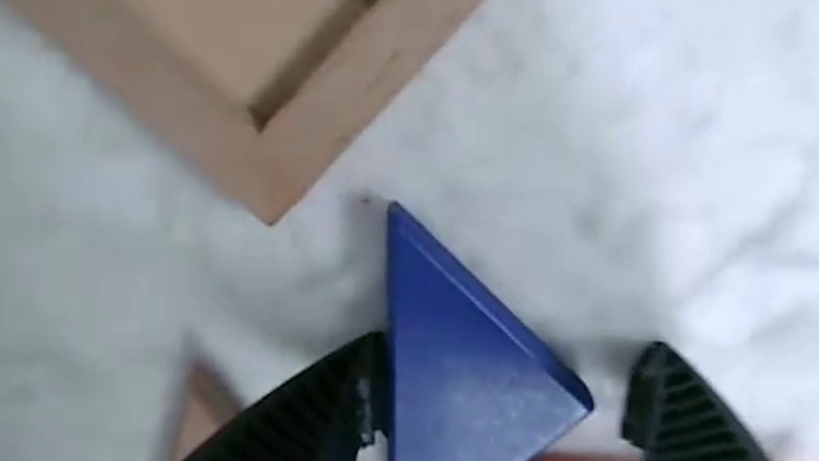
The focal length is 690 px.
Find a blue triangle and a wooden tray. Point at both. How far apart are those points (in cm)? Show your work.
Blue triangle: at (454, 379), depth ≈ 11.3 cm
Wooden tray: at (408, 45), depth ≈ 9.6 cm
Offset across the image ≈ 5.0 cm
Depth offset = 11.3 − 9.6 = 1.7 cm
Distance = √(offset across the image² + depth offset²) = √(5.0² + 1.7²) = 5.3 cm
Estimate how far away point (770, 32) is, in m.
0.10
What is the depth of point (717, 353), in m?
0.12
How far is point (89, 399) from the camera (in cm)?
12.3
